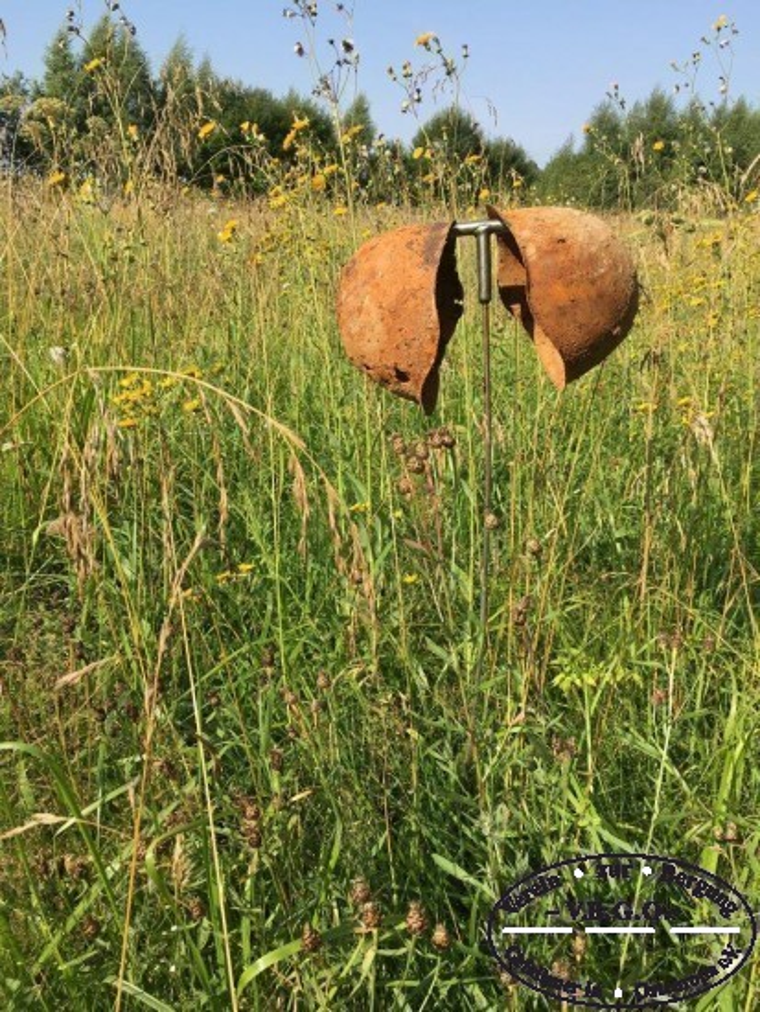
the metal stake located at 488,413 width, estimated (m) = 0.01
estimated width of the corroded metal helmet located at 402,308 (m) = 0.23
3D dist the metal stake located at 488,413 to the corroded metal helmet located at 402,308 (m) = 0.27
